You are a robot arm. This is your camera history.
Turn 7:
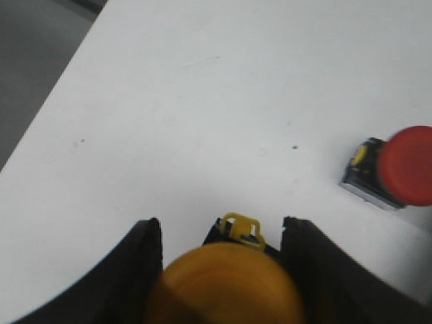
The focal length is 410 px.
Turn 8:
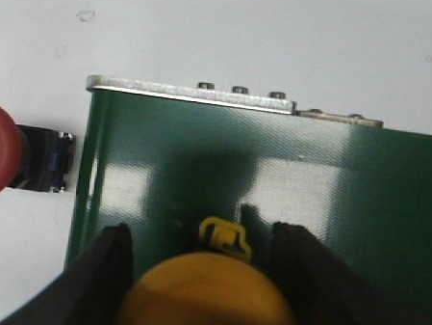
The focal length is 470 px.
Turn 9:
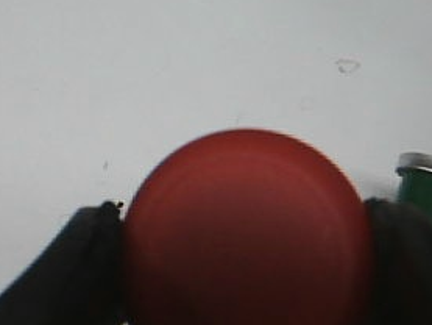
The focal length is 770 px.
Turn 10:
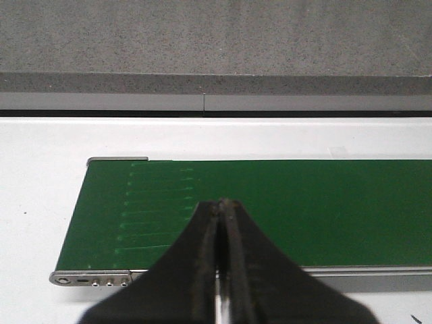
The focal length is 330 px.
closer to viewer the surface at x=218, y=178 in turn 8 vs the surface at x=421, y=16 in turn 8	The surface at x=218, y=178 in turn 8.
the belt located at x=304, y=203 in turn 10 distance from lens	15.9 in.
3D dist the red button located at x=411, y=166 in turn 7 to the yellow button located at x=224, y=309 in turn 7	5.3 in.
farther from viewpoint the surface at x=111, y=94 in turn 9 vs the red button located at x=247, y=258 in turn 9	The surface at x=111, y=94 in turn 9.
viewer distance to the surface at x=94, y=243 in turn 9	3.9 in.
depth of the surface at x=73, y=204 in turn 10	18.5 in.
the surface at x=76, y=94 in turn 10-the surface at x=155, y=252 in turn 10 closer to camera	The surface at x=155, y=252 in turn 10.
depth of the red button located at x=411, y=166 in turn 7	7.4 in.
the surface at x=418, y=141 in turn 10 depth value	23.0 in.
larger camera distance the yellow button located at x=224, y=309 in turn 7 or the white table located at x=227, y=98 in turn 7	The white table.
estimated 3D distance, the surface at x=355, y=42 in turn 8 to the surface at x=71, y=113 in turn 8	6.1 in.
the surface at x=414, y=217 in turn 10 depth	15.5 in.
